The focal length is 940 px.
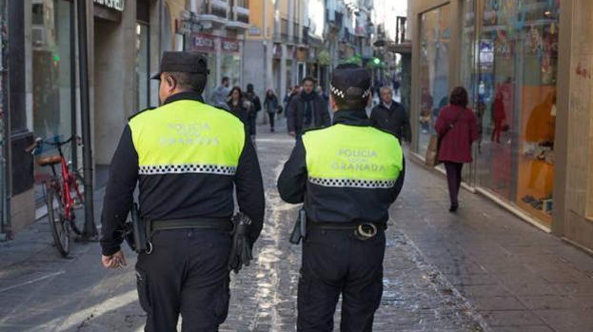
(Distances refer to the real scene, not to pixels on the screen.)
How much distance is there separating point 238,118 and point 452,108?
789 cm

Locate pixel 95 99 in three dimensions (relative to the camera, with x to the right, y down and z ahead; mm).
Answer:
(-3650, -1204, 16969)

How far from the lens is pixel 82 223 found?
34.9 feet

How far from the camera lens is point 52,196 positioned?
29.7 feet

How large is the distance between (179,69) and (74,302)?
324 centimetres

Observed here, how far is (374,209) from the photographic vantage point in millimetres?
4688

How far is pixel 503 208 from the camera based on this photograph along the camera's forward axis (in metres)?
12.3

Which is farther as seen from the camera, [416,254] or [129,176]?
[416,254]

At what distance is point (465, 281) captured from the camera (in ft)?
26.1

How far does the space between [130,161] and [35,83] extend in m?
8.20

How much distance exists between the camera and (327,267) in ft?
15.2

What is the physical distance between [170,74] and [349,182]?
3.39ft

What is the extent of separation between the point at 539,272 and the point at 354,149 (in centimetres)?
423

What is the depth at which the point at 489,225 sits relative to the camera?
11.1 m

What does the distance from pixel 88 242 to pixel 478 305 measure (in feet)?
14.2

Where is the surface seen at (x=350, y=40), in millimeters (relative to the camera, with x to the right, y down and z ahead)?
(4635, -10712, 79938)

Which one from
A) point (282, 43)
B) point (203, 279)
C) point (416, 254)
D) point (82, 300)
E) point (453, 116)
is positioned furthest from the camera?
point (282, 43)

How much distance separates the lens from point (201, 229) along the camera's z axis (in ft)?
14.2

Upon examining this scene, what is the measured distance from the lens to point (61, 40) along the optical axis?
1344 cm

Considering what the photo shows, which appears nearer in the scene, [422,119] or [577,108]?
[577,108]

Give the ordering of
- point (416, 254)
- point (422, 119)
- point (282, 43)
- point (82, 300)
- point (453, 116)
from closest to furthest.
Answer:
point (82, 300) < point (416, 254) < point (453, 116) < point (422, 119) < point (282, 43)

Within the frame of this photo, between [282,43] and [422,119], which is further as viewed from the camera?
[282,43]

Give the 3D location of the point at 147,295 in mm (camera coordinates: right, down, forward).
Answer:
(-704, 609, 4410)
